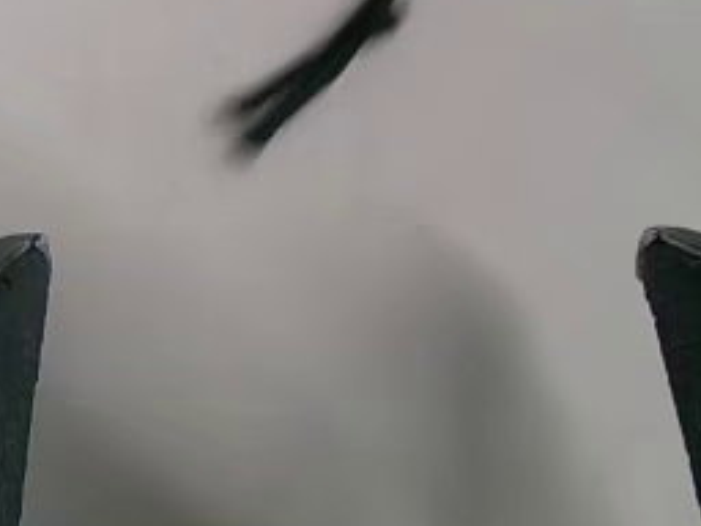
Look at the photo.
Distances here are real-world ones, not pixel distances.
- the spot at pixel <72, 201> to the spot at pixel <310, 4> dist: 2 inches
